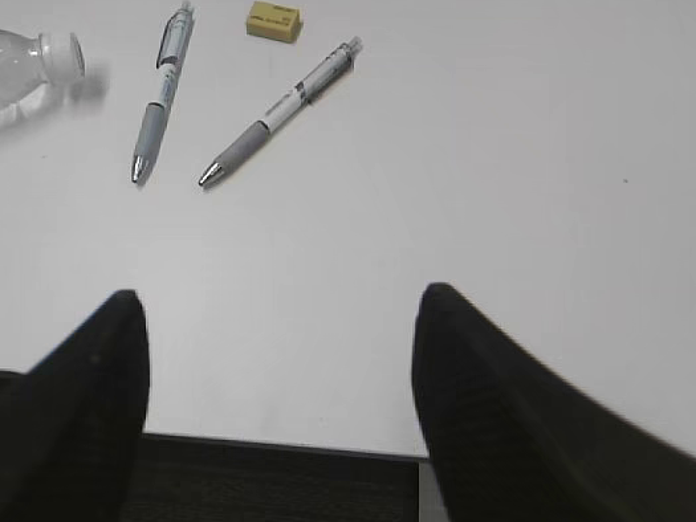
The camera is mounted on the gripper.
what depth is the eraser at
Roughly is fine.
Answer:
0.43m.
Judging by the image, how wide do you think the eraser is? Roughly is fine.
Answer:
0.02m.
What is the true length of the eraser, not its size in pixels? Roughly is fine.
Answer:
0.03m.
